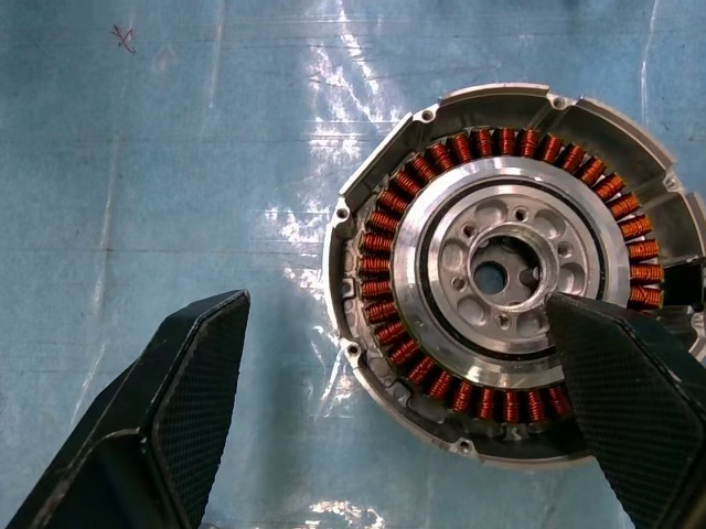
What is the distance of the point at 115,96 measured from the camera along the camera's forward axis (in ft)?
0.488

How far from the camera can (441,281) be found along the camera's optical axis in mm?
114

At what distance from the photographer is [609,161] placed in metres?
0.124

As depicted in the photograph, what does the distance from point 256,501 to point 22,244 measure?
4.37 inches

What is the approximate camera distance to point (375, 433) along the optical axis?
127 mm

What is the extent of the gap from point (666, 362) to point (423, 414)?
6.1cm

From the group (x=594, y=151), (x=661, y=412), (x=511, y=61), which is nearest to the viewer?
(x=661, y=412)

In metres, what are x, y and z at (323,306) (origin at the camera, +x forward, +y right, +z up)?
(0.134, -0.008, -0.013)

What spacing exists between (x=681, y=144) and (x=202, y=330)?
15.2 centimetres

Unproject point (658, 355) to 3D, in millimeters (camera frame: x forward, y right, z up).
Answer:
(66, 47, -14)

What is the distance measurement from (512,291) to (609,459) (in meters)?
0.055

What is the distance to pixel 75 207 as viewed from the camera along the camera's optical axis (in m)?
0.142

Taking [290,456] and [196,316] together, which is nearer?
[196,316]

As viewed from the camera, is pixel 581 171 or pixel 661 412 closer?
pixel 661 412

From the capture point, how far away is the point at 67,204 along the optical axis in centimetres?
14.3

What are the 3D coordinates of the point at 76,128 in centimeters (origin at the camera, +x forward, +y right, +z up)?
(14.7, -9.3, 4.7)

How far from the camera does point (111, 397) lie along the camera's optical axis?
0.201 ft

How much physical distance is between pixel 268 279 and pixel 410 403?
5.6 cm

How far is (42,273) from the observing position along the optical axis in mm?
139

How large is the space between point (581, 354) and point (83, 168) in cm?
15.5

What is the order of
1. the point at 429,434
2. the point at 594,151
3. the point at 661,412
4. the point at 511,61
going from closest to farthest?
the point at 661,412 < the point at 429,434 < the point at 594,151 < the point at 511,61

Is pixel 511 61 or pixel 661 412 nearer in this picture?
pixel 661 412

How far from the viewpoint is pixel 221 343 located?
0.083m
